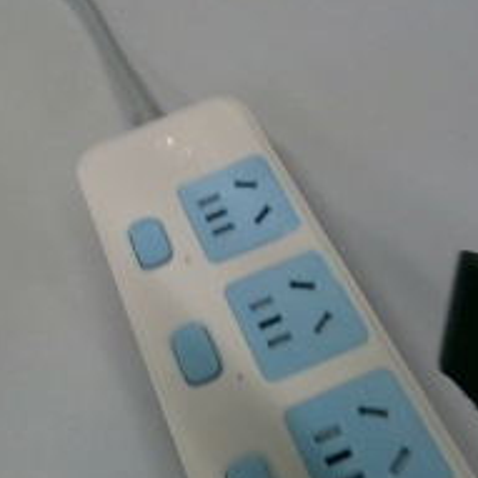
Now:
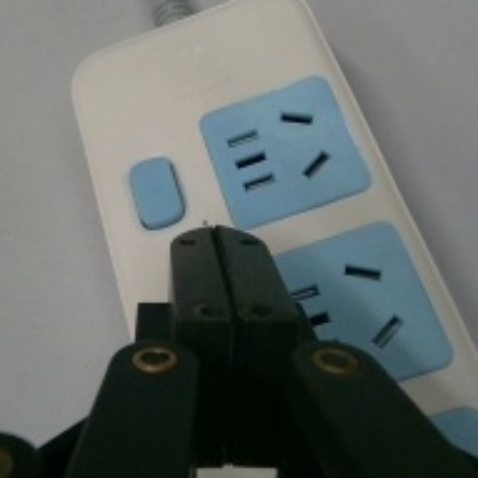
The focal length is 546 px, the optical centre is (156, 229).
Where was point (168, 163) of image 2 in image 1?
[156, 221]
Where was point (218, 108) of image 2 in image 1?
[190, 180]
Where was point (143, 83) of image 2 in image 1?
[133, 166]
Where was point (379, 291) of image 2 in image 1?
[314, 297]
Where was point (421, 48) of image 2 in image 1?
[330, 134]
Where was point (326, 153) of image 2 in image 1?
[269, 207]
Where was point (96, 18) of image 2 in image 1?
[86, 123]
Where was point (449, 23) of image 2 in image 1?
[347, 116]
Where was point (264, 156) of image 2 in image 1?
[225, 211]
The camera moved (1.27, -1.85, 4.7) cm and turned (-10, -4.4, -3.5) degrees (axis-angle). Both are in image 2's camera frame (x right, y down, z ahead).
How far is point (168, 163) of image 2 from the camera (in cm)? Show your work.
In image 1: (156, 221)
Lens distortion: small
Corrected for the turn = (156, 221) rotated by (10, 4.4, 3.5) degrees = (202, 126)
Parallax in y = 126 - 163 = -37 px
Pixels from centre = 126 - 229 = -103 px
Depth = (focal length × move down - pixels from centre × move ahead) / parallax = (546 × (-1.85) - (-103) × 4.7) / (-37) = (-1010.1 - (-484.1)) / (-37) = -526 / (-37) = 14.2 cm
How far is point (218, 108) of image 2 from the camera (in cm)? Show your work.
In image 1: (190, 180)
Lens distortion: small
Corrected for the turn = (190, 180) rotated by (10, 4.4, 3.5) degrees = (240, 84)
Parallax in y = 84 - 108 = -24 px
Pixels from centre = 84 - 229 = -145 px
Depth = (focal length × move down - pixels from centre × move ahead) / parallax = (546 × (-1.85) - (-145) × 4.7) / (-24) = (-1010.1 - (-681.5)) / (-24) = -328.6 / (-24) = 13.7 cm
